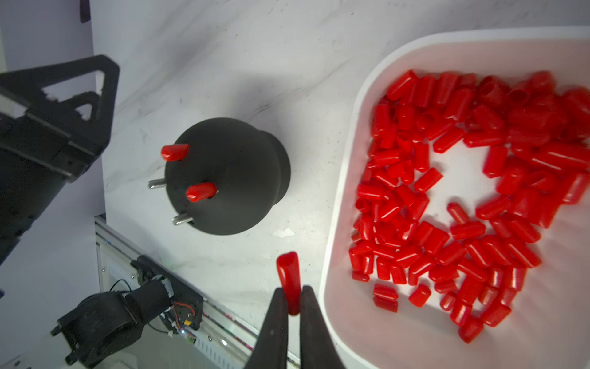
Estimate depth: the surface at (51, 146). [cm] Answer in a sentence.
Answer:
In this image, the depth of the surface at (51, 146) is roughly 16.2 centimeters.
How far away does the surface at (525, 251) sit from the point where this was shot, in cm? Answer in a sentence.
Answer:
Relative to the camera, the surface at (525, 251) sits at a depth of 16.0 centimeters.
Roughly how far is the surface at (469, 77) from the surface at (271, 169) in the actual scene, in cm? Answer in a sentence.
Answer:
The estimated distance from the surface at (271, 169) to the surface at (469, 77) is 17.7 centimeters.
Depth to the surface at (477, 267), please. [cm] Answer in a sentence.
Answer:
The picture puts the surface at (477, 267) at a depth of 17.8 centimeters.
How far back from the lens is the surface at (56, 154), in cm? Answer in a sentence.
Answer:
Along the camera's viewing axis, the surface at (56, 154) is 16.5 centimeters out.
